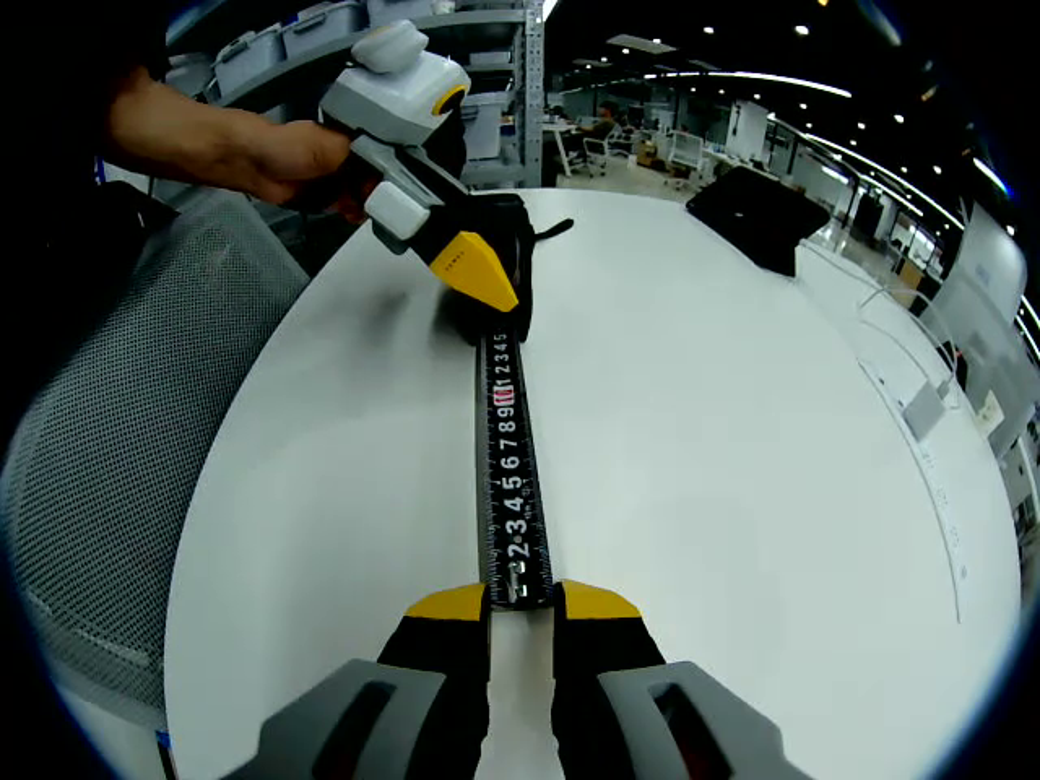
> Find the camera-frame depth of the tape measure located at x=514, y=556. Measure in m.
Around 0.117 m.
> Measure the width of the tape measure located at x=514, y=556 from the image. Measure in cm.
Around 2.4 cm.
